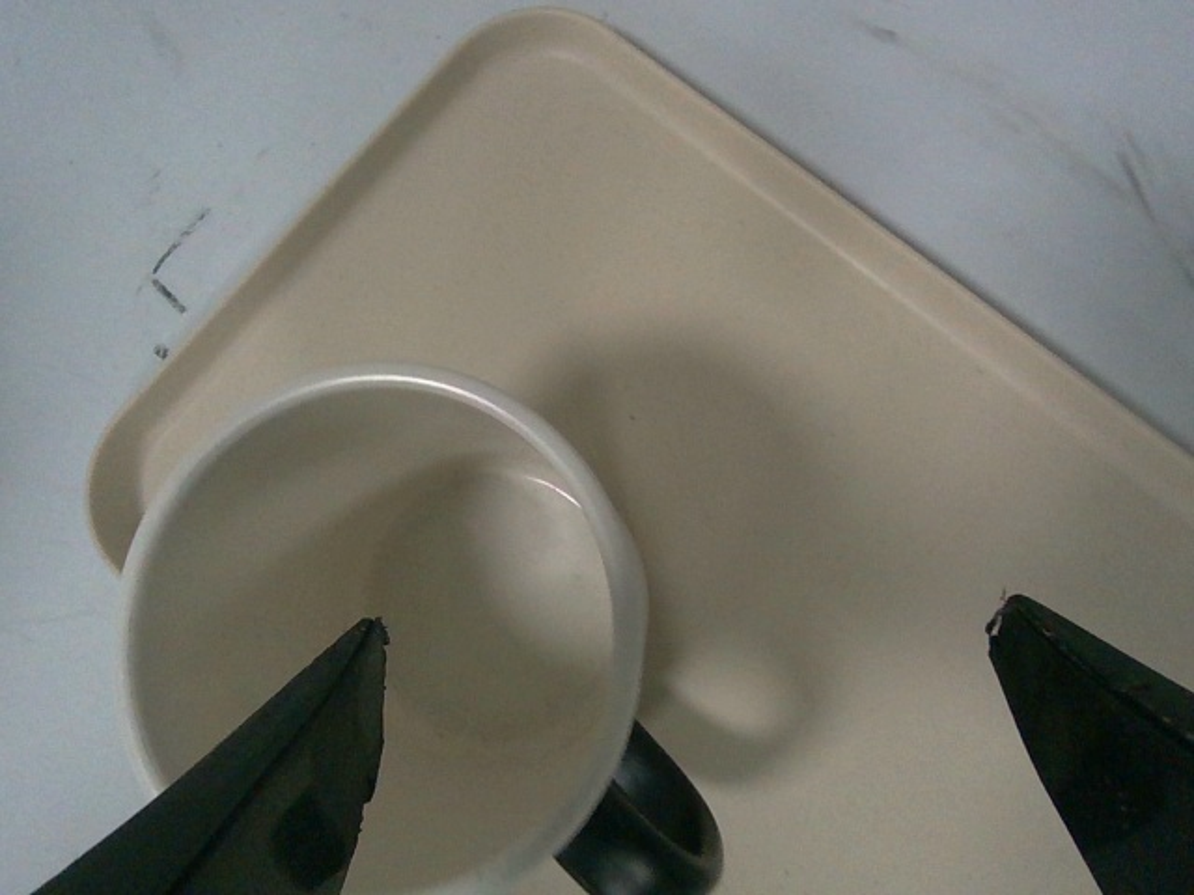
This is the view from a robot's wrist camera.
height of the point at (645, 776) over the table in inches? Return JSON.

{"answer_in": 2.6}

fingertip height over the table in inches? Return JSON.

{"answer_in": 4.5}

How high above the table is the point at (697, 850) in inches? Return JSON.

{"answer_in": 2.5}

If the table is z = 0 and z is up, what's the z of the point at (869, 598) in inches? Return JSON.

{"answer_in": 0.0}

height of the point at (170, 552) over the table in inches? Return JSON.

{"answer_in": 3.3}

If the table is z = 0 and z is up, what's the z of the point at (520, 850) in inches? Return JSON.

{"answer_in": 3.5}

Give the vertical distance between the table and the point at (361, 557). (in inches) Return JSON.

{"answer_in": 0.8}

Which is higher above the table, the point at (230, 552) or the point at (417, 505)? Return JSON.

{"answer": "point at (230, 552)"}

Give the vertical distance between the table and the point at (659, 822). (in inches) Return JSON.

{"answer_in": 2.6}

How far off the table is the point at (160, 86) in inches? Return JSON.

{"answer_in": 0.0}

